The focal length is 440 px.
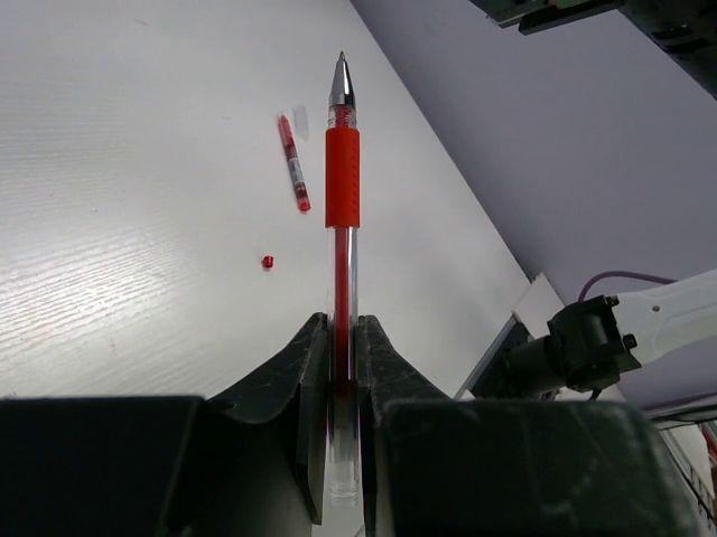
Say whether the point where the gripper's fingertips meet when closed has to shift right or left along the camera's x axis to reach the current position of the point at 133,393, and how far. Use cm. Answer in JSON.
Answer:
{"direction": "left", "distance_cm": 12.5}

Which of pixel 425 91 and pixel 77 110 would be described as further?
pixel 425 91

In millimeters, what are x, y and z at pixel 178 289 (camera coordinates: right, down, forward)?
(-125, 10, 298)

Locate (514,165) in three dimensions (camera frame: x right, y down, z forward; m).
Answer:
(0.263, -0.189, 0.750)

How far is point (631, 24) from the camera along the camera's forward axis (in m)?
0.614

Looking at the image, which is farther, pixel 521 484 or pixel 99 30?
pixel 99 30

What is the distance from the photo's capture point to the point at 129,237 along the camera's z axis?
290 mm

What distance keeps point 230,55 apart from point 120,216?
0.820 ft

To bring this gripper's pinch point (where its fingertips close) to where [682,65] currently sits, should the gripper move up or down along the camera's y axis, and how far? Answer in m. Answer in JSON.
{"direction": "up", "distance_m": 0.103}

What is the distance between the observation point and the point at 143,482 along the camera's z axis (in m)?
0.030

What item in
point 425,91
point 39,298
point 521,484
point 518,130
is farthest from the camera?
point 425,91

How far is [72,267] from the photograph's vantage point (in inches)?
10.15

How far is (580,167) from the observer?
2.288 ft

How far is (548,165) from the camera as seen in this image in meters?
0.722

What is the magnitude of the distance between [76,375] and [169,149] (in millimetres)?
190

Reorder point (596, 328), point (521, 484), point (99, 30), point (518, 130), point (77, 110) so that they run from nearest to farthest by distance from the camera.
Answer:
point (521, 484) → point (77, 110) → point (99, 30) → point (596, 328) → point (518, 130)

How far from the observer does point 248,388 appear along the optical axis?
0.084 m

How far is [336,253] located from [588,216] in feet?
2.307

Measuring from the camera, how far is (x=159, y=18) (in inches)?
15.98

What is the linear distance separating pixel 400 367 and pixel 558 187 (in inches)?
28.49

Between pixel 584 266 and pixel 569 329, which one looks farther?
pixel 584 266

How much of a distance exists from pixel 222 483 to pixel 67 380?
0.789ft

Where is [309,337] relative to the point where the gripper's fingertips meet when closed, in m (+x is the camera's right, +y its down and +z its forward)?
(-0.008, 0.001, -0.031)

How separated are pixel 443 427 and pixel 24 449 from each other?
3.1 cm

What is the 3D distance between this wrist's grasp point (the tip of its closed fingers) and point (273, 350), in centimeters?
19.2

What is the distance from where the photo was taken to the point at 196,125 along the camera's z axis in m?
0.377

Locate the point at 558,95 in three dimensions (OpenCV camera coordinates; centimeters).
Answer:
(30.9, -28.2, 68.4)
